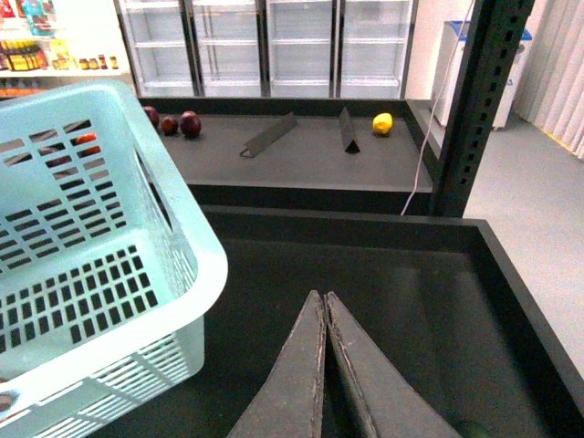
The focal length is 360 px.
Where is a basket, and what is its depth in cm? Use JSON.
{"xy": [112, 276], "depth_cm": 44.5}
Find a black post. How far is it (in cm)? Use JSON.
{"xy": [499, 20], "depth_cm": 55.5}
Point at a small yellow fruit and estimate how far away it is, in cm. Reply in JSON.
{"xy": [384, 120], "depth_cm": 130.1}
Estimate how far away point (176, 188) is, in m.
0.262
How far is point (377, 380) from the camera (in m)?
0.067
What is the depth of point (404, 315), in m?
0.626
